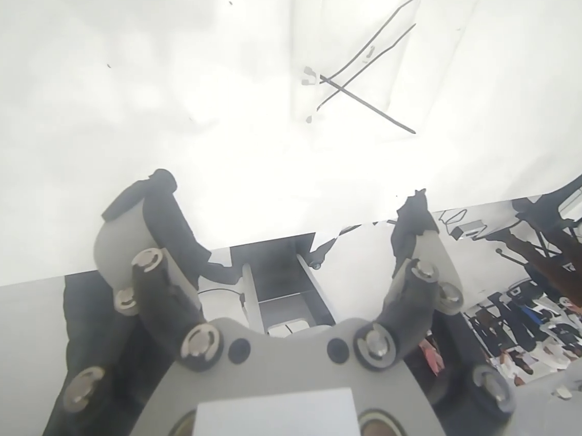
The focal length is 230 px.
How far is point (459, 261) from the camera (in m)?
2.586
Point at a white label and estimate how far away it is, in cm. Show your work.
Location: (312, 425)
Edge pixels: (195, 424), (357, 424)
Span in the image = 357 − 195 = 162 px
Physical span ≈ 3.2 cm
Distance from the camera = focal length × physical span ÷ span in the image = 230 × 3.2 ÷ 162 = 4.5 cm
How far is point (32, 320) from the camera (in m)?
1.203
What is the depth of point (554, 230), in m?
1.725
